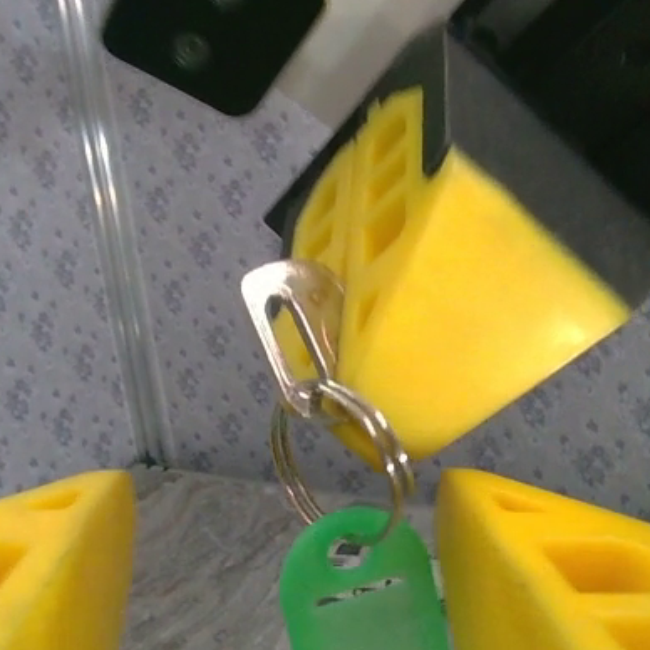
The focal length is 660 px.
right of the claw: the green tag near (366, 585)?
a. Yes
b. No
a. Yes
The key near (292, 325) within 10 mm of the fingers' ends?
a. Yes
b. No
b. No
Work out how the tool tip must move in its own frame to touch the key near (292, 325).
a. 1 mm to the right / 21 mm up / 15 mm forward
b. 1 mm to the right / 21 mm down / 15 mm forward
a. 1 mm to the right / 21 mm up / 15 mm forward
